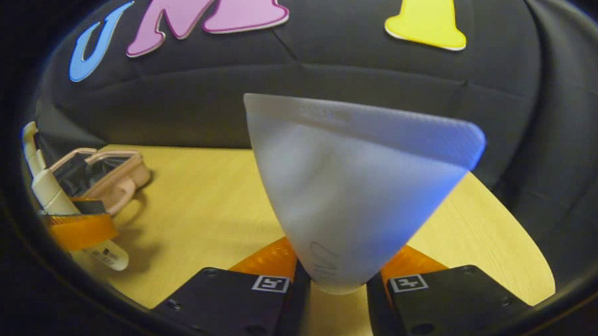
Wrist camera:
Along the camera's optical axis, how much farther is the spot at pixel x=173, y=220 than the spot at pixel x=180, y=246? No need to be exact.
39 mm

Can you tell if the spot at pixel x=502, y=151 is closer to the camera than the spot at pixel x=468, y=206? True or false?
false

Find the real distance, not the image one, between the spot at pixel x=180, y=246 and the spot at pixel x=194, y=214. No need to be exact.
61 mm

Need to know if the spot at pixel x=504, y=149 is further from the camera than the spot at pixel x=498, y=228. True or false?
true

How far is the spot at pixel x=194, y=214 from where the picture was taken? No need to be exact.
235 mm

